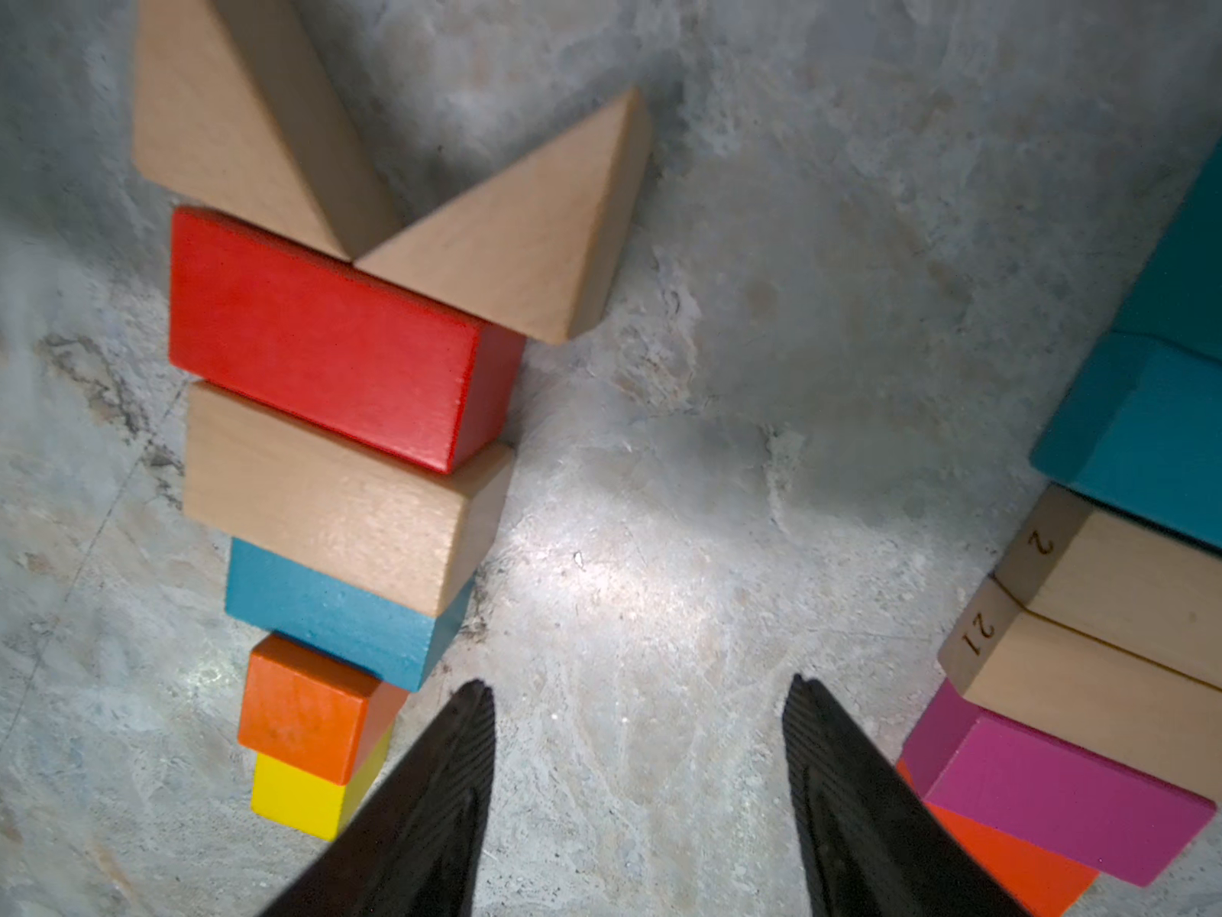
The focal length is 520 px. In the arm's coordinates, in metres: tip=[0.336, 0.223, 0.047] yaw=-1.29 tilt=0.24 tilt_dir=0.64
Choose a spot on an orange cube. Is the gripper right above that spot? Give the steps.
Orange cube: pixel (321, 711)
Where the gripper would land: (649, 617)
Error right in the image ≈ -0.077 m
Error up in the image ≈ -0.014 m
Image right, in the arm's axes = (cos(yaw), sin(yaw)) = (cos(-1.29), sin(-1.29)) = (0.277, -0.961)
Image up, in the arm's axes = (-sin(yaw), cos(yaw)) = (0.961, 0.277)
Move = error right * image right + error up * image up = -0.077 * (0.277, -0.961) + (-0.014) * (0.961, 0.277) = (-0.035, 0.070) m
Target = tip + move = (0.336, 0.223) + (-0.035, 0.070) = (0.301, 0.293) m
Length of the move = sqrt((-0.035)^2 + 0.070^2) = 0.078 m
Lined up (within 0.02 m)? 0.078 >= 0.02, so no
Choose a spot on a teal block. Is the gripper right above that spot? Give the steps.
Teal block: pixel (286, 597)
Where the gripper would land: (649, 617)
Error right in the image ≈ -0.084 m
Error up in the image ≈ 0.013 m
Image right, in the arm's axes = (cos(yaw), sin(yaw)) = (cos(-1.29), sin(-1.29)) = (0.277, -0.961)
Image up, in the arm's axes = (-sin(yaw), cos(yaw)) = (0.961, 0.277)
Move = error right * image right + error up * image up = -0.084 * (0.277, -0.961) + 0.013 * (0.961, 0.277) = (-0.011, 0.084) m
Target = tip + move = (0.336, 0.223) + (-0.011, 0.084) = (0.325, 0.307) m
Length of the move = sqrt((-0.011)^2 + 0.084^2) = 0.085 m
Lined up (within 0.02 m)? 0.085 >= 0.02, so no
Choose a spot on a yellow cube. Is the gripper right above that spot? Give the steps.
Yellow cube: pixel (295, 797)
Where the gripper would land: (649, 617)
Error right in the image ≈ -0.091 m
Error up in the image ≈ -0.041 m
Image right, in the arm's axes = (cos(yaw), sin(yaw)) = (cos(-1.29), sin(-1.29)) = (0.277, -0.961)
Image up, in the arm's axes = (-sin(yaw), cos(yaw)) = (0.961, 0.277)
Move = error right * image right + error up * image up = -0.091 * (0.277, -0.961) + (-0.041) * (0.961, 0.277) = (-0.065, 0.076) m
Target = tip + move = (0.336, 0.223) + (-0.065, 0.076) = (0.271, 0.299) m
Length of the move = sqrt((-0.065)^2 + 0.076^2) = 0.100 m
Lined up (within 0.02 m)? 0.100 >= 0.02, so no
